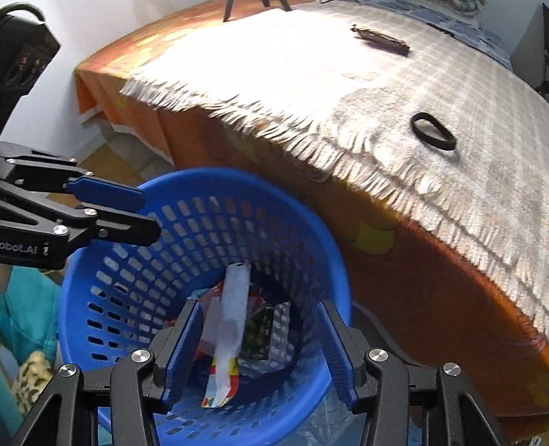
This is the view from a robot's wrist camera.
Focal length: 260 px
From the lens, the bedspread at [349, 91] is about 205 millimeters away.
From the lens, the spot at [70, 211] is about 97 millimeters away.
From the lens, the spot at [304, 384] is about 156 millimeters away.
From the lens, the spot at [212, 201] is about 263 millimeters away.
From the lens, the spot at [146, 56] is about 345 millimeters away.
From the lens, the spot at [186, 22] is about 466 millimeters away.
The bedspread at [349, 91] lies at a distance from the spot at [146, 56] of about 364 millimeters.
